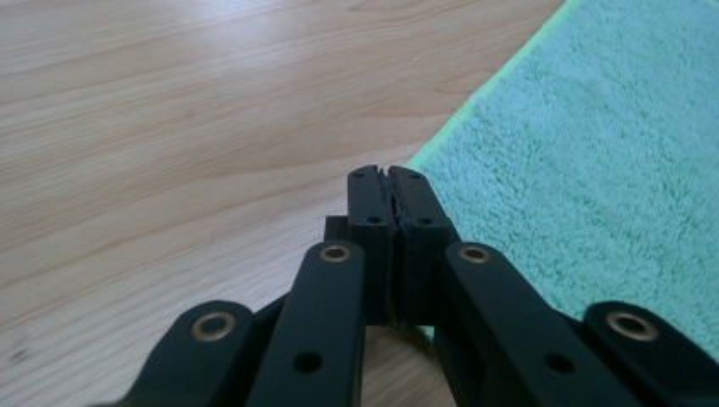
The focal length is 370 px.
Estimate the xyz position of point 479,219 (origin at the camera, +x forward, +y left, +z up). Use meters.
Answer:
(0.106, -0.034, -0.005)

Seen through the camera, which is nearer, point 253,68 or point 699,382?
point 699,382

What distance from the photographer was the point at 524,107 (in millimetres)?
142

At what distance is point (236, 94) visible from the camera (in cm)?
13.2

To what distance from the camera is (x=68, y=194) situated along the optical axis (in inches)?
4.24

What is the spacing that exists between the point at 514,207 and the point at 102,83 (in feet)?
0.470

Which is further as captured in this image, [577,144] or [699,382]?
[577,144]

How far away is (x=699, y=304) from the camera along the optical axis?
0.101 metres

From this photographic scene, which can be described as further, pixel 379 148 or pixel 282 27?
pixel 282 27

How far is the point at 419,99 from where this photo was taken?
143mm

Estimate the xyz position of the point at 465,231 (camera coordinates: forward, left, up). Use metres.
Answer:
(0.103, -0.029, -0.008)

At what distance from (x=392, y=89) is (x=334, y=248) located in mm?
87

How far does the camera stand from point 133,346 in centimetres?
9.3

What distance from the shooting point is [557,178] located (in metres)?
0.122

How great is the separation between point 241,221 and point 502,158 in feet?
0.286

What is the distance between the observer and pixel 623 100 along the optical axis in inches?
6.13

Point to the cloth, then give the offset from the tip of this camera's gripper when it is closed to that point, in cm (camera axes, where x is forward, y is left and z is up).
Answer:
[594, 153], offset (2.6, -8.1, 1.4)
